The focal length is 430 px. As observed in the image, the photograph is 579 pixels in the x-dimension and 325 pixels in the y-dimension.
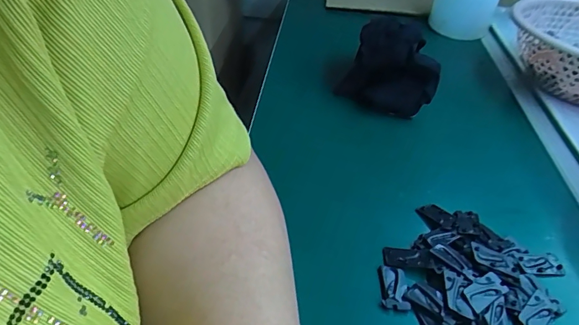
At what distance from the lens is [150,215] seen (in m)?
0.224

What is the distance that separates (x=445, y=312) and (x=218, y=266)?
0.157m

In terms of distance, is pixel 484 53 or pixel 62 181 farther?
pixel 484 53

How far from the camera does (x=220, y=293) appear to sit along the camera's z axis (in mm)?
199

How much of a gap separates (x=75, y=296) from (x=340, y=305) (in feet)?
0.602

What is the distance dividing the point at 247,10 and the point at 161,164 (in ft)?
3.036

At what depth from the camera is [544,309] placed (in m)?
0.282

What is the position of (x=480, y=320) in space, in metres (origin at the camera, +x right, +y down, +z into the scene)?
(0.122, 0.101, 0.272)

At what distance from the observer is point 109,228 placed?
170 mm

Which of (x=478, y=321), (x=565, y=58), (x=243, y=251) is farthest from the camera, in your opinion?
(x=565, y=58)

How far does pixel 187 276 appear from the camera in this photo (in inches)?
8.29

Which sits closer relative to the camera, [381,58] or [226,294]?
[226,294]

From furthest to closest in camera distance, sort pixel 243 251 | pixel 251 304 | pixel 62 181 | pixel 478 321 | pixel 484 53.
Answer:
pixel 484 53 → pixel 478 321 → pixel 243 251 → pixel 251 304 → pixel 62 181

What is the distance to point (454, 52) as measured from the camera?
1.925 feet

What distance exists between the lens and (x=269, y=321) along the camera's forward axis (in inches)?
7.53

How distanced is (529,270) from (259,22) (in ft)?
2.947

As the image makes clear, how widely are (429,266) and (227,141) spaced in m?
0.170

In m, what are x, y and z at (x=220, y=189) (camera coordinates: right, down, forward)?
(-0.039, 0.015, 0.241)

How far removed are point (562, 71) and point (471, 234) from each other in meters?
0.247

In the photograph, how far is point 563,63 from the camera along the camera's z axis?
1.463ft

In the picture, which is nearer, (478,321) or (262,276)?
(262,276)

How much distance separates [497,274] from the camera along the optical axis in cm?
29.6

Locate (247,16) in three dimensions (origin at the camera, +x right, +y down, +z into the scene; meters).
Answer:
(-0.105, -0.366, 1.070)
